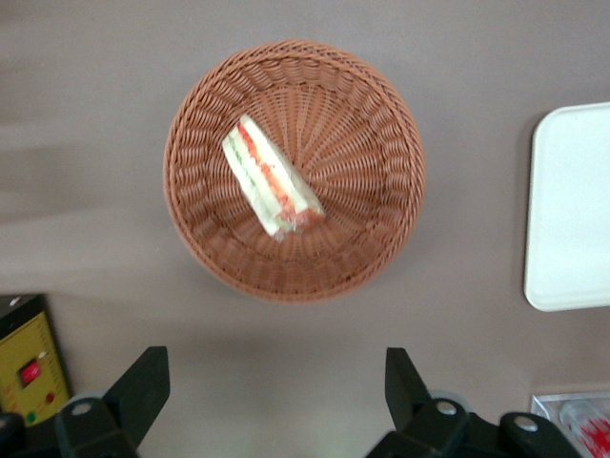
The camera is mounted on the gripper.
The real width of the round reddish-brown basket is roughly two hundred eighty-eight millimetres.
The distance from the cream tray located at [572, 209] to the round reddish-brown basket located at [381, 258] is two hundred sixty-four millimetres.
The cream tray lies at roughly four hundred seventy-four millimetres from the camera.
